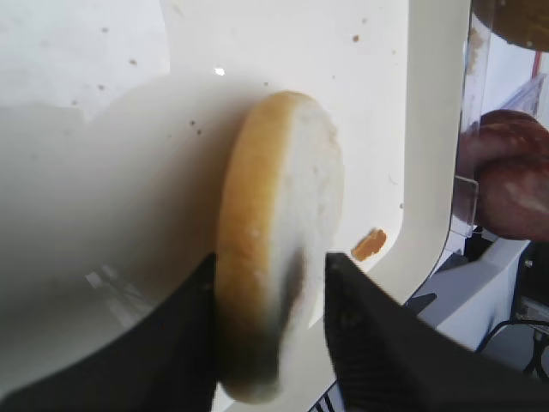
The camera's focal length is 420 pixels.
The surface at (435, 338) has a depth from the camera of 3 inches.
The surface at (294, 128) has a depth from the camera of 4 inches.
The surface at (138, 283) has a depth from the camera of 5 inches.
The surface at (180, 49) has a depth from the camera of 5 inches.
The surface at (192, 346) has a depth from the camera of 3 inches.
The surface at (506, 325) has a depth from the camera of 17 inches.
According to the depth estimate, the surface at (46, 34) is 4 inches from the camera.
